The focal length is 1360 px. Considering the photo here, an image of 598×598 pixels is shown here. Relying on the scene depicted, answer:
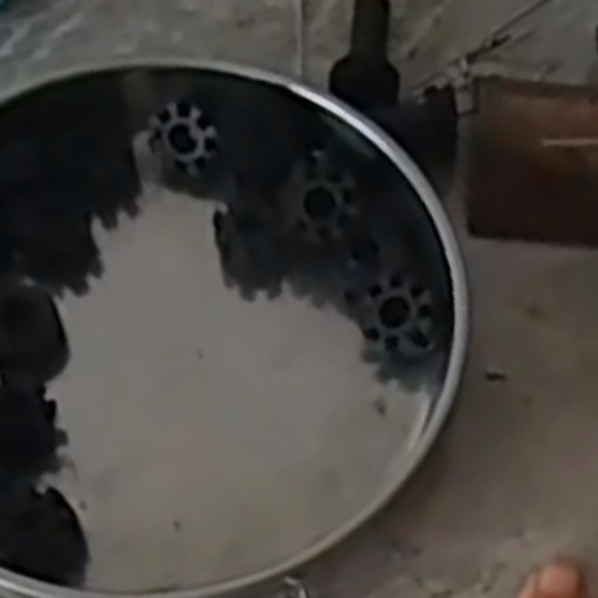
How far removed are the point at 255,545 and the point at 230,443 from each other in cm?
2.8

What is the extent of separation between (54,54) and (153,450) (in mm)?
124

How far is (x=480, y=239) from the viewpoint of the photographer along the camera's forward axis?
35.4cm

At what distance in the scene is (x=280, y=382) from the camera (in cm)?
33.5

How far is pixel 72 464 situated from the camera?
327mm

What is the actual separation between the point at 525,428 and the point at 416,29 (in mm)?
125

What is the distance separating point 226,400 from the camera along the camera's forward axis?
13.08 inches

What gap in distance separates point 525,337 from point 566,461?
0.04 meters

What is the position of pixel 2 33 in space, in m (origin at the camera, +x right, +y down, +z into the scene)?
(-0.081, -0.072, 0.392)

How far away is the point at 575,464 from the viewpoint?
12.65 inches

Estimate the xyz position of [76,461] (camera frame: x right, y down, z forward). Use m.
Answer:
(-0.053, 0.039, 0.327)

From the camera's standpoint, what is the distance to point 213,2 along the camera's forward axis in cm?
39.5

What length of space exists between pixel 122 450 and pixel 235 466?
0.03 m

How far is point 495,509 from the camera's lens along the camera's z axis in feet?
1.04

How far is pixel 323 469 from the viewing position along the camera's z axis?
320 mm

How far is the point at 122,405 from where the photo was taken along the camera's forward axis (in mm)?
334

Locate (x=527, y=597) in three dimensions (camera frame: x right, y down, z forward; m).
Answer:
(0.051, 0.066, 0.297)
